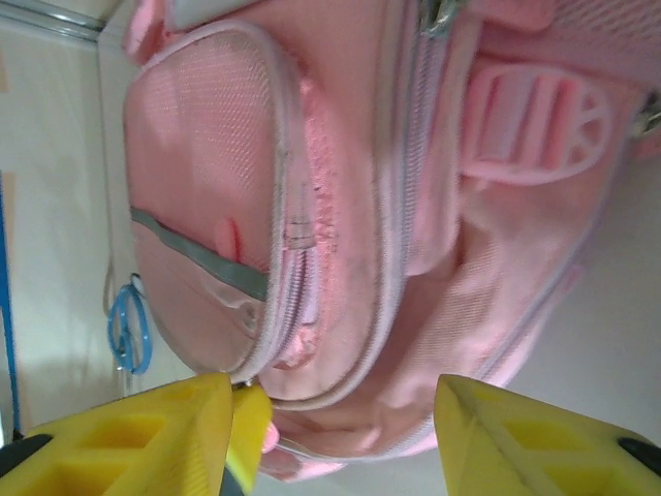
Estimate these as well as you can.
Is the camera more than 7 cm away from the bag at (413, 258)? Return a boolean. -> True
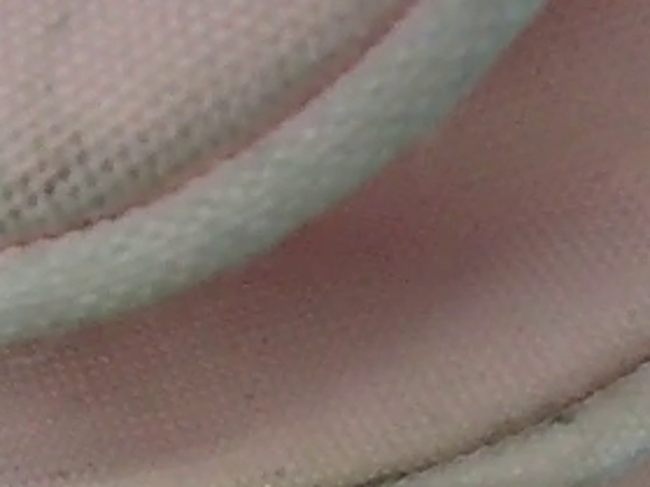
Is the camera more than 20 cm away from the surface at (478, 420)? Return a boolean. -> False
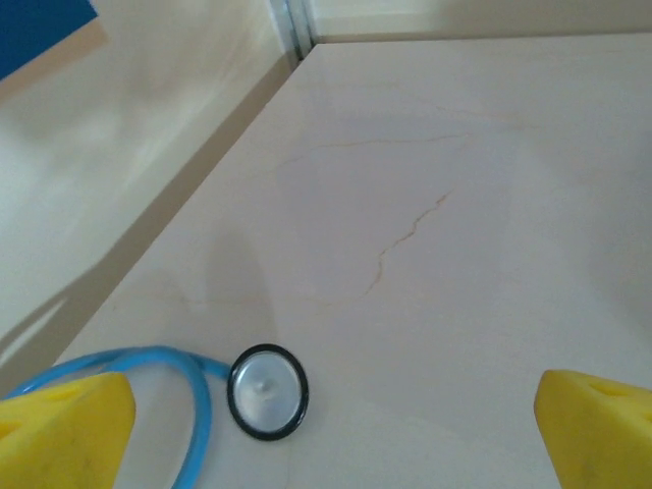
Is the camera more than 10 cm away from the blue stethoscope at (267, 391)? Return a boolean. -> True
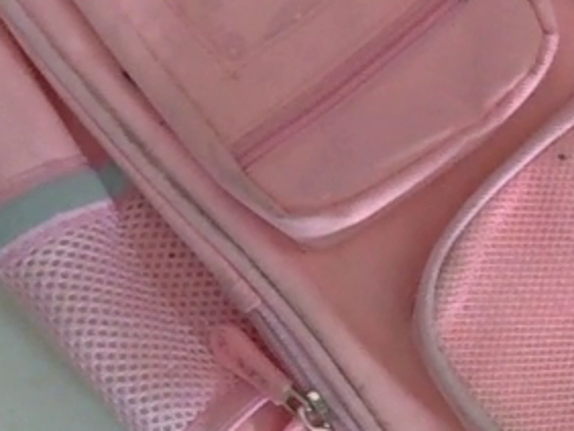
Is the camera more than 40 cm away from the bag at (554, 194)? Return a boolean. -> False
